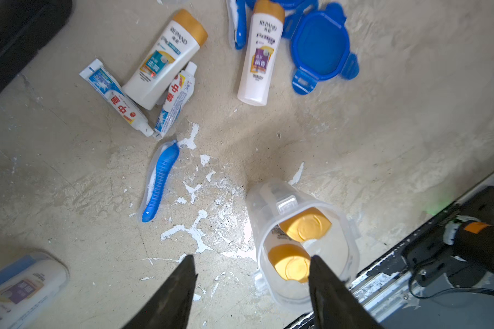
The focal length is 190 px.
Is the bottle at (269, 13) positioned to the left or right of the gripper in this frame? Right, no doubt.
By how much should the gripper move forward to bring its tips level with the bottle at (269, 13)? 22.3 centimetres from the fingertips.
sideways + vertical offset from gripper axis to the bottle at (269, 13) It's 2.1 centimetres right and 14.0 centimetres up.
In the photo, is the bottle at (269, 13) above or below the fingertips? In the photo, the bottle at (269, 13) is above the fingertips.
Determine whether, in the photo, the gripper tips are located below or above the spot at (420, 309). The gripper tips appear above the spot at (420, 309) in the photo.
